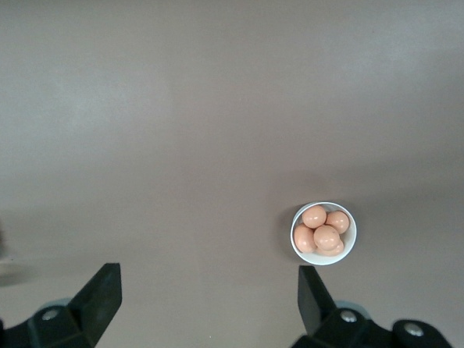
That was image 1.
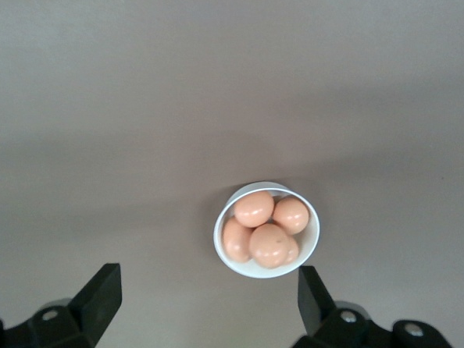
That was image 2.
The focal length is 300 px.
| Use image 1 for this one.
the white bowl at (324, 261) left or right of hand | Right |
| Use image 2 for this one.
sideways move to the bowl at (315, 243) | 10.9 cm to the right |
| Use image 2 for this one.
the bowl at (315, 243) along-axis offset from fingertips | 18.2 cm |
